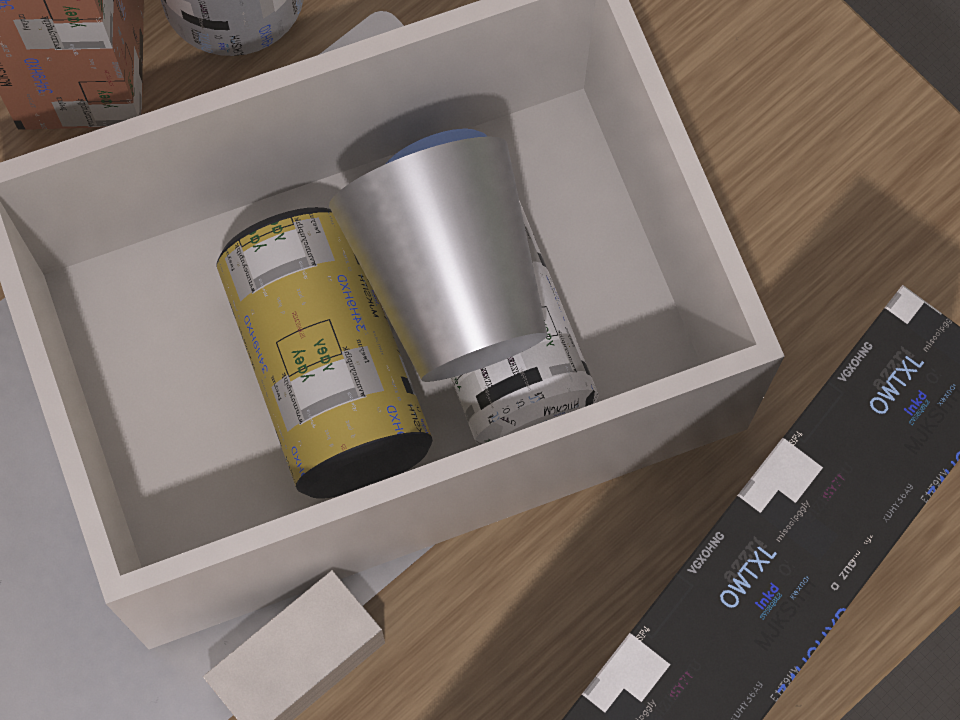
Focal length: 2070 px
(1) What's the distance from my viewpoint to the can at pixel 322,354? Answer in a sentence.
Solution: The distance between the lens and the can at pixel 322,354 is 36.4 inches.
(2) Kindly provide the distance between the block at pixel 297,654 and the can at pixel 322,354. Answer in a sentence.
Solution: The vector from the block at pixel 297,654 to the can at pixel 322,354 has a length of 5.3 inches.
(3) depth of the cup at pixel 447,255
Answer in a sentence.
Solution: The cup at pixel 447,255 sits 34.3 inches from the camera.
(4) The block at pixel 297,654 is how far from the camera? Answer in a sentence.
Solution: Seen from the camera, the block at pixel 297,654 lies at a depth of 36.0 inches.
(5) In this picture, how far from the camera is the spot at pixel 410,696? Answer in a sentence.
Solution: The z-distance from the camera to the spot at pixel 410,696 is 37.4 inches.
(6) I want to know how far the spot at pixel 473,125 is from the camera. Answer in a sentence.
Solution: The spot at pixel 473,125 is at a depth of 40.4 inches.
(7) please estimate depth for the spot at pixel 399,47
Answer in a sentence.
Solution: Along the camera's viewing axis, the spot at pixel 399,47 is 35.9 inches out.
